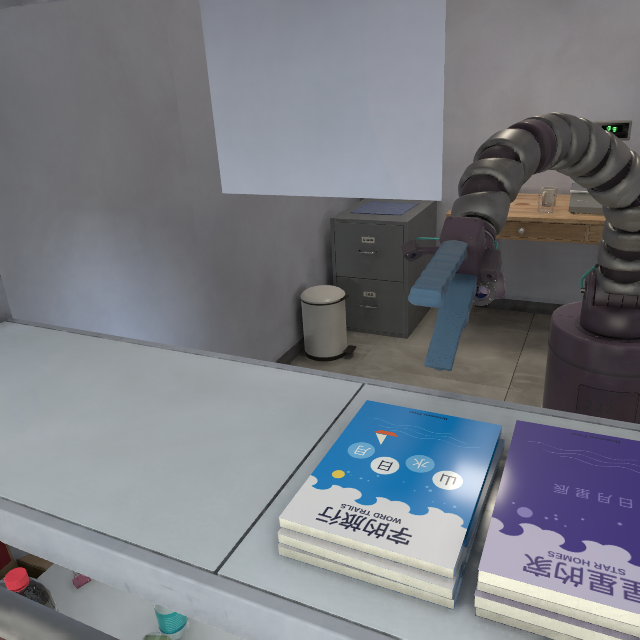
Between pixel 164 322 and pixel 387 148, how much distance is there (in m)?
1.738

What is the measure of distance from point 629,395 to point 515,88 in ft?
8.321

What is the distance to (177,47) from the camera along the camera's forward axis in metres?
2.186

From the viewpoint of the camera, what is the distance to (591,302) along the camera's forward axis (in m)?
1.333

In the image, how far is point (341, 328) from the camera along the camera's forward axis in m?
3.269

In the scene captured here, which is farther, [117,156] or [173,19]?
[173,19]

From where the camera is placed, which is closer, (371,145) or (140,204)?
(371,145)

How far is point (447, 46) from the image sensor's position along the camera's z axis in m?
3.402

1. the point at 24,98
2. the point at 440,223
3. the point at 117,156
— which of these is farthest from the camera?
the point at 440,223

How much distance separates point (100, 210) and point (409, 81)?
1.511 m

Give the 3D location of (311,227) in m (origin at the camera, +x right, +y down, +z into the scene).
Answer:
(-0.049, -0.530, 3.374)

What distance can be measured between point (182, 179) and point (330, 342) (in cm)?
131.3

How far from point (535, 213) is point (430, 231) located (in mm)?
779

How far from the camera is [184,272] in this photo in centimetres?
237.9

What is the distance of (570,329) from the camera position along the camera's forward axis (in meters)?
1.377

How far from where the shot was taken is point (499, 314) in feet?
12.373

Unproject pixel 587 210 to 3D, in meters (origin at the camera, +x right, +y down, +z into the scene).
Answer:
(1.333, -0.546, 2.933)

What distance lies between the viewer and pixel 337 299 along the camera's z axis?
318.4cm

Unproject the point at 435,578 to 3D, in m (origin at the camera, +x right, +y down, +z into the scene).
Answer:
(0.096, 0.215, 0.490)

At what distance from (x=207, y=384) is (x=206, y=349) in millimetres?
1742

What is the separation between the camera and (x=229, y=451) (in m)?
0.711

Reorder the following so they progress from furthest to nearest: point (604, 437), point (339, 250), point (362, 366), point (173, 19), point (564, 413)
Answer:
point (339, 250) → point (362, 366) → point (173, 19) → point (564, 413) → point (604, 437)

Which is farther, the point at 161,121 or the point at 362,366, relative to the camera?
the point at 362,366
